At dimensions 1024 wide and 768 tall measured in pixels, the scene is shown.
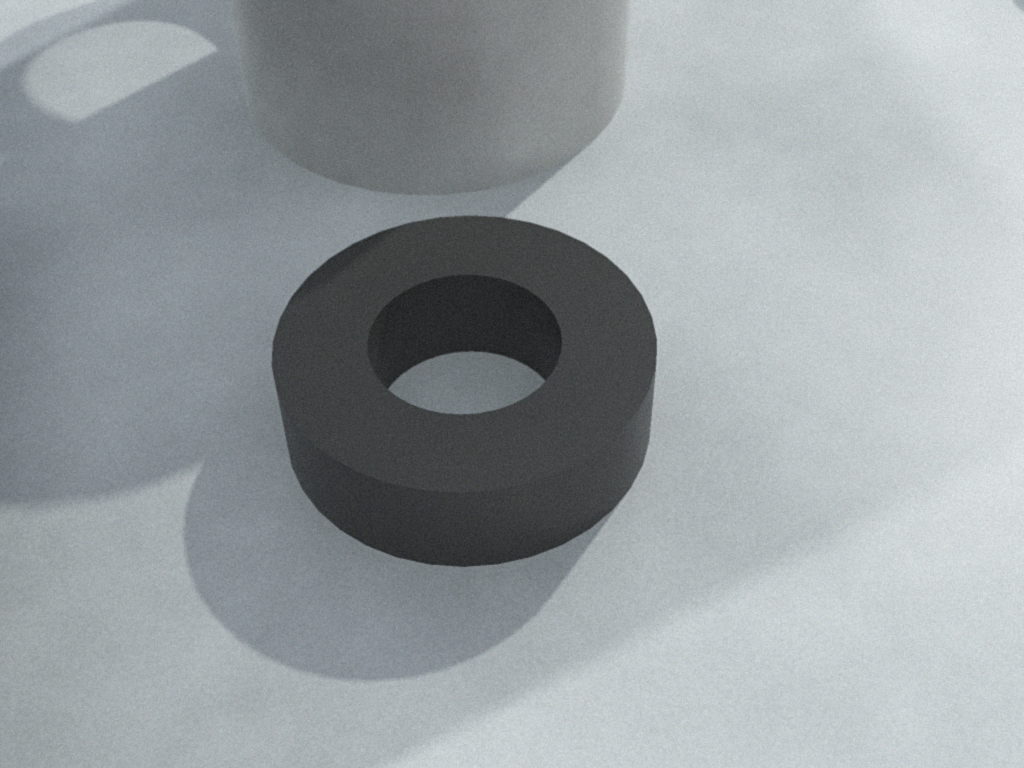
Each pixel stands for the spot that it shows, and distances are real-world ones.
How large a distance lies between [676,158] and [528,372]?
68 mm

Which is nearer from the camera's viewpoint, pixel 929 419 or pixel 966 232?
pixel 929 419

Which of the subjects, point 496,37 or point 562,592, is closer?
point 562,592

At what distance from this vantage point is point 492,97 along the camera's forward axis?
27.3 centimetres

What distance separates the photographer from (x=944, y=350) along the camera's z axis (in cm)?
25.7

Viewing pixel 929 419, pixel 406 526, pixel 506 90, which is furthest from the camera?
pixel 506 90

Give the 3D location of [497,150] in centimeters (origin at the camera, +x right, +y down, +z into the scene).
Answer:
(-0.3, -4.6, 28.3)

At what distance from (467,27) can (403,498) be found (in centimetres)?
9.5

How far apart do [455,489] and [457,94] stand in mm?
92

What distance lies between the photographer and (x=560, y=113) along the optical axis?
0.285 meters

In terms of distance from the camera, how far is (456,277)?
0.244 meters

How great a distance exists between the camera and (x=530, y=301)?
243mm

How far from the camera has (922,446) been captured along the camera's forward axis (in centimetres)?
24.1

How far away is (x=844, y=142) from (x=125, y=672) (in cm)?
18.0

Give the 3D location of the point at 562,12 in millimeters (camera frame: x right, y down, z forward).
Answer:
(10, -70, 268)

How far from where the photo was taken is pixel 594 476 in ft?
0.725

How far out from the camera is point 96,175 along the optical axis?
0.294 metres

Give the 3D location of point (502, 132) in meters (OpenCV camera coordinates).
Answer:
(-0.002, -0.050, 0.280)

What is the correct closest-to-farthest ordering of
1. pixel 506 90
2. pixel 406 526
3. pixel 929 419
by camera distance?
pixel 406 526 → pixel 929 419 → pixel 506 90

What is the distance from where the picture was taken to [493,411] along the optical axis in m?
0.223

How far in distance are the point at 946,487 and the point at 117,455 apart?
0.139 metres

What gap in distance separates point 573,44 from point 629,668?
125mm
